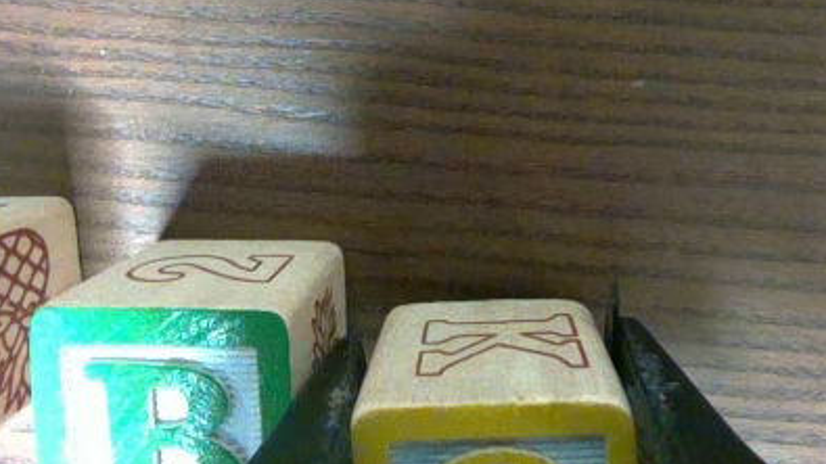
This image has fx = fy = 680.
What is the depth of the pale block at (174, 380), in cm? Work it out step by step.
True size ≈ 3.0 cm
Edge pixels: (34, 383), (306, 379)
Apparent size = √((306 - 34)² + (383 - 379)²) = 272 px
Distance from the camera = focal length × true size / apparent size = 680 × 3.0 / 272 = 7.5 cm
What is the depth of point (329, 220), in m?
0.10
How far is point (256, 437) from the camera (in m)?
0.08
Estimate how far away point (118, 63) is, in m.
0.10
